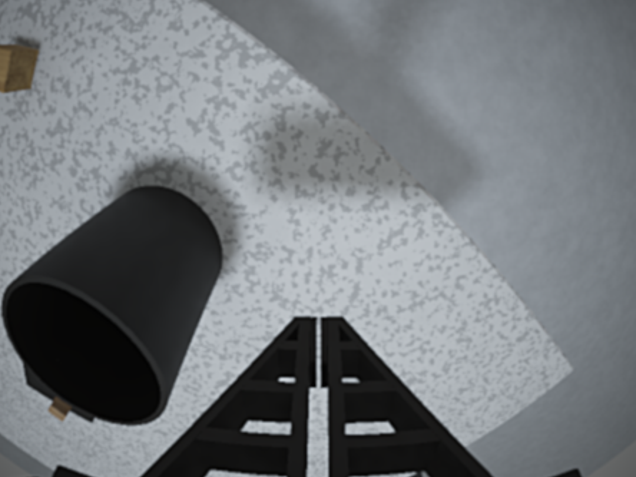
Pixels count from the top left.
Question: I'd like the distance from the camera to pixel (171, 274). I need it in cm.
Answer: 14.1 cm

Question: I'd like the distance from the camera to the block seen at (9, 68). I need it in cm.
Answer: 12.7 cm

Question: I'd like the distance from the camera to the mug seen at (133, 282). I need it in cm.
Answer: 11.8 cm

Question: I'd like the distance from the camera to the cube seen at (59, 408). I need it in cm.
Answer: 23.9 cm

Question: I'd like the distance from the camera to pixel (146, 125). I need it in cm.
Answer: 17.4 cm

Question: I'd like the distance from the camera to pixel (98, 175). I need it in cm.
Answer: 18.6 cm

